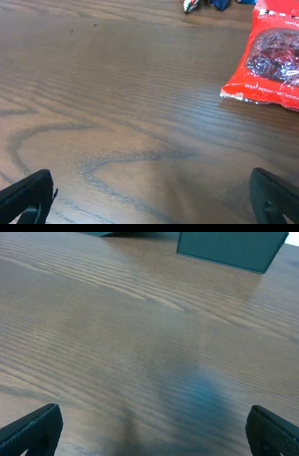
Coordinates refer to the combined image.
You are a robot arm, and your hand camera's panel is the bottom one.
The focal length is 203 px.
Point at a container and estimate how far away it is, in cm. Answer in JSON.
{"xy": [230, 247], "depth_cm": 37.8}
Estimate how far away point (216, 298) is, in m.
0.336
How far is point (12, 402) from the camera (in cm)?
20.1
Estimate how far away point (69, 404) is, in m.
0.206
